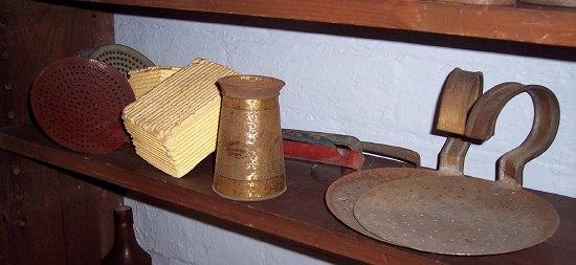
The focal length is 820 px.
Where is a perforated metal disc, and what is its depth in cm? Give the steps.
Pixel: (455, 216)
Edges: (354, 207), (557, 222)
Size in the image = √((557 - 354)² + (222 - 207)²) = 204 px
True size ≈ 18.8 cm
Distance from the camera = focal length × true size / size in the image = 820 × 18.8 / 204 = 75.6 cm
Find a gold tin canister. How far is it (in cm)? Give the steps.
Pixel: (249, 139)
Edges: (248, 200), (250, 75)
Size in the image = √((250 - 248)² + (200 - 75)²) = 125 px
True size ≈ 12.0 cm
Distance from the camera = focal length × true size / size in the image = 820 × 12.0 / 125 = 78.7 cm
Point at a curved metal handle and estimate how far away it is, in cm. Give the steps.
Pixel: (457, 117)
Edges: (447, 174), (463, 70)
Size in the image = √((463 - 447)² + (174 - 70)²) = 105 px
True size ≈ 9.6 cm
Distance from the camera = focal length × true size / size in the image = 820 × 9.6 / 105 = 75.0 cm
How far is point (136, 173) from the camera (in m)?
0.862
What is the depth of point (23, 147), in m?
0.970
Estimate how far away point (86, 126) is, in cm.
91.8
